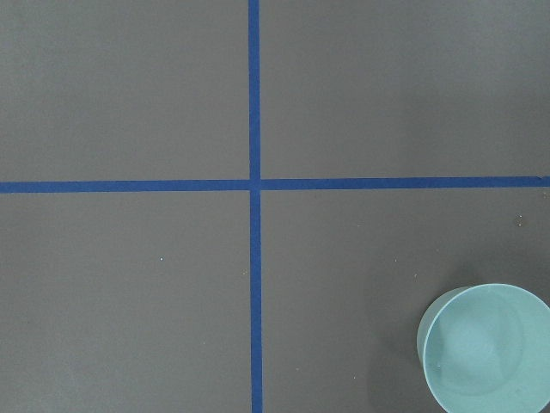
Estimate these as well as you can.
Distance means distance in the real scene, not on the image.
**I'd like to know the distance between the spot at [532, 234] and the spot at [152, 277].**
Roughly 36.0 cm in a straight line.

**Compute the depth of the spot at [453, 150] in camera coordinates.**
Around 37.5 cm.

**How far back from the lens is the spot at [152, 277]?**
Somewhere near 37.0 cm.

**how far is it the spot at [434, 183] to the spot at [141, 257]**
28.2 cm or so.

